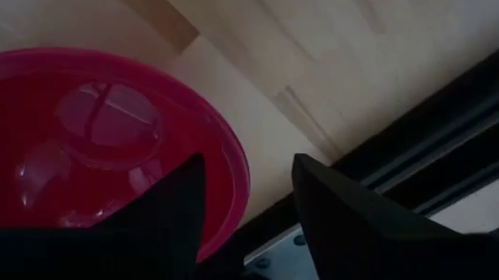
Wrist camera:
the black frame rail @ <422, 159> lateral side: right
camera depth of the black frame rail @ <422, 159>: 16.7cm
